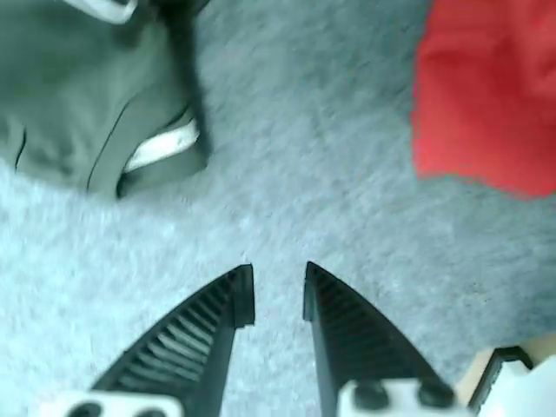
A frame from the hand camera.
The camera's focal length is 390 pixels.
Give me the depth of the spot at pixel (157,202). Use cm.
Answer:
Maybe 24.6 cm.
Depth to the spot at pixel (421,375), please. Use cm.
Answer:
8.3 cm or so.
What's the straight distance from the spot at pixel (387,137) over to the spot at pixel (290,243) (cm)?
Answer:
I get 8.2 cm.
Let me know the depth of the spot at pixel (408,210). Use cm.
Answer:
Around 21.5 cm.
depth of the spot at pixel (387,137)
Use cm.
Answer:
Around 20.8 cm.
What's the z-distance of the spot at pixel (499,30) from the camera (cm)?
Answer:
Looks like 17.7 cm.
